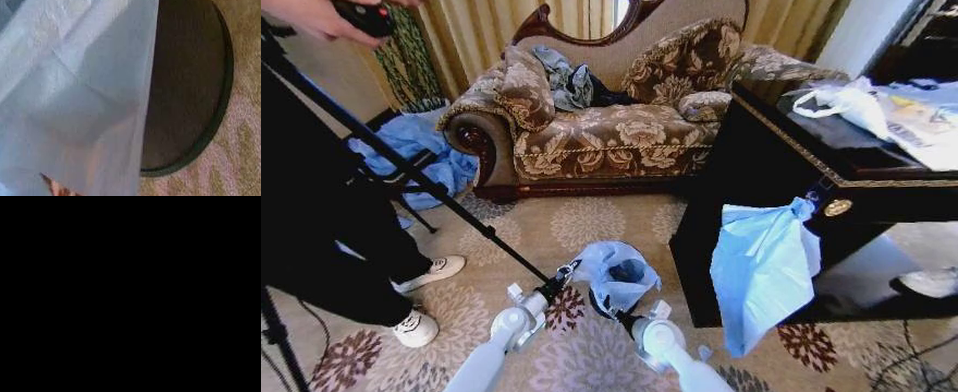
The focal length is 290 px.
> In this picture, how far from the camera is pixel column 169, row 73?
276 millimeters
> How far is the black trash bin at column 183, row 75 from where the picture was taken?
294 millimeters
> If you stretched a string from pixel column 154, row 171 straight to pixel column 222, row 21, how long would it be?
174 millimeters
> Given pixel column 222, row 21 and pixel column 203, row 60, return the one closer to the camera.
pixel column 203, row 60
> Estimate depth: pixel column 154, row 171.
387 millimeters
